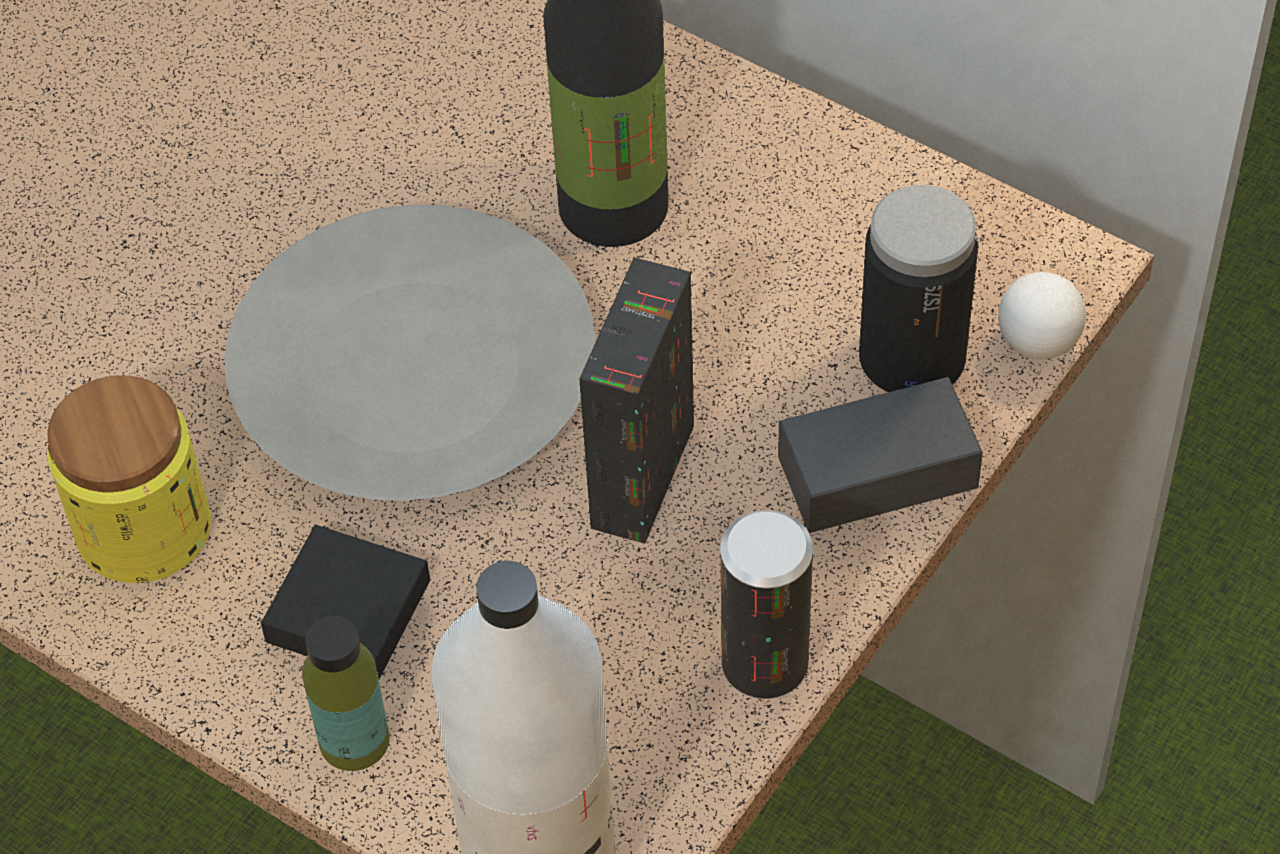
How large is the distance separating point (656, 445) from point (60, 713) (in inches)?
47.91

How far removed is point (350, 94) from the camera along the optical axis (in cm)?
201.5

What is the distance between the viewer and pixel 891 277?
1750 millimetres

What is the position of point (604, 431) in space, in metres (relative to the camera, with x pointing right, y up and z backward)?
(-0.021, -0.003, -1.699)

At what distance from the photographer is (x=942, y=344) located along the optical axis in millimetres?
1798

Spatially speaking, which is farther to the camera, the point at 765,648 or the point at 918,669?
the point at 918,669

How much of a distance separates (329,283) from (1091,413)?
2.179 ft

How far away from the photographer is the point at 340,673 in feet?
5.315

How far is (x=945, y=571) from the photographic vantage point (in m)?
2.545

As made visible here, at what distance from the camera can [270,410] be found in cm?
183.6

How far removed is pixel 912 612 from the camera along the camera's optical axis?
2633 millimetres

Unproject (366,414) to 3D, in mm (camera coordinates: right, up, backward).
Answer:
(-178, 8, -1846)

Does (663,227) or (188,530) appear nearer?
(188,530)

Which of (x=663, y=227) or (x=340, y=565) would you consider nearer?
(x=340, y=565)

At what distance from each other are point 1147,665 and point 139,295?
1.242m

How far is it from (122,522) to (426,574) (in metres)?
0.189

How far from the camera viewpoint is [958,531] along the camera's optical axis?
1805mm
